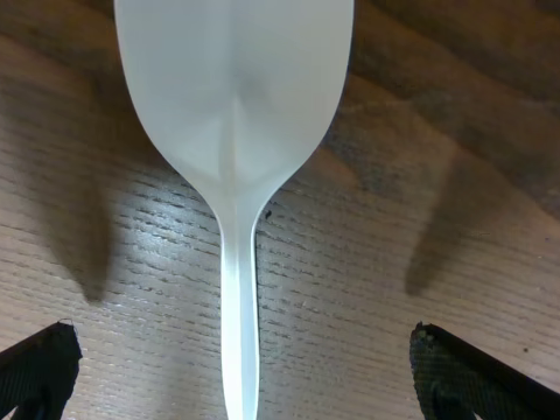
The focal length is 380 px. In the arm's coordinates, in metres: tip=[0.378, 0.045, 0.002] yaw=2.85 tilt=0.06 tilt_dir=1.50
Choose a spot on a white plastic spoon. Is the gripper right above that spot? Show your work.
White plastic spoon: pixel (235, 63)
Spot straight below the gripper: (235, 309)
Error right in the picture ≈ 0.000 m
Error up in the picture ≈ 0.066 m
Picture right, in the arm's axes = (cos(yaw), sin(yaw)) = (cos(2.85), sin(2.85)) = (-0.958, 0.287)
Picture up, in the arm's axes = (-sin(yaw), cos(yaw)) = (-0.287, -0.958)
Move = error right * picture right + error up * picture up = 0.000 * (-0.958, 0.287) + 0.066 * (-0.287, -0.958) = (-0.019, -0.063) m
Goal = tip + move = (0.378, 0.045) + (-0.019, -0.063) = (0.359, -0.018) m
Distance to move = sqrt((-0.019)^2 + (-0.063)^2) = 0.066 m
Lined up (within 0.02 m)? 0.066 >= 0.02, so no
